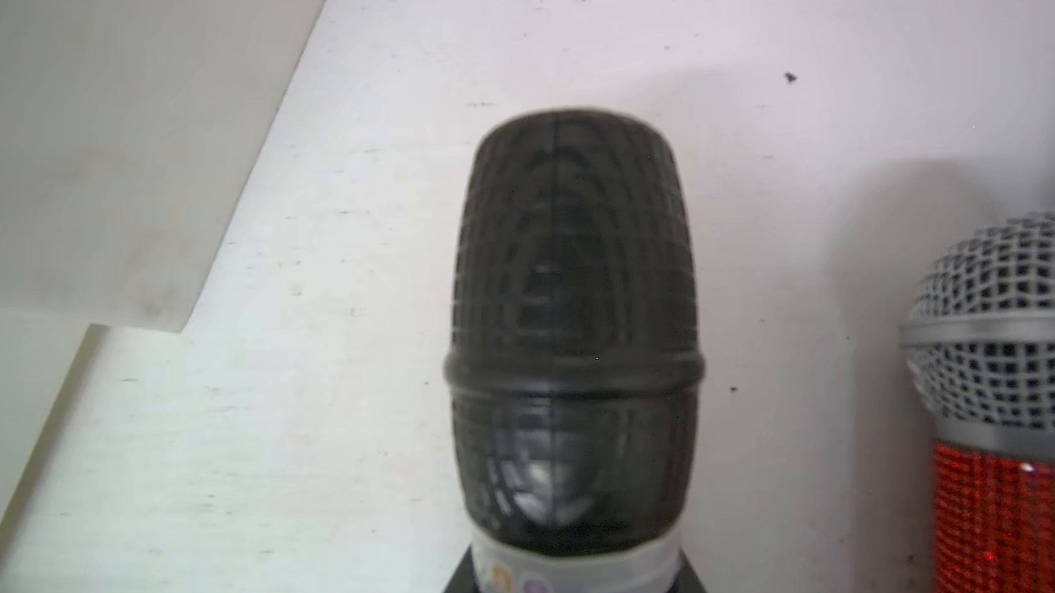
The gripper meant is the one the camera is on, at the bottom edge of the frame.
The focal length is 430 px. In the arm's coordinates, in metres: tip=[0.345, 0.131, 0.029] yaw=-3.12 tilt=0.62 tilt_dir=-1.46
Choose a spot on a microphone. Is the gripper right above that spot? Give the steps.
Microphone: pixel (1044, 328)
Where the gripper would land: (583, 532)
Gap right in the image ≈ 0.083 m
Gap up in the image ≈ 0.046 m
Image right, in the arm's axes = (cos(yaw), sin(yaw)) = (cos(-3.12), sin(-3.12)) = (-1.000, -0.022)
Image up, in the arm's axes = (-sin(yaw), cos(yaw)) = (0.022, -1.000)
Move = gap right × image right + gap up × image up = 0.083 × (-1.000, -0.022) + 0.046 × (0.022, -1.000) = (-0.082, -0.048) m
Target = tip + move = (0.345, 0.131) + (-0.082, -0.048) = (0.263, 0.083) m
Distance to move = √((-0.082)² + (-0.048)²) = 0.095 m
Lined up (within 0.02 m)? 0.095 ≥ 0.02, so no
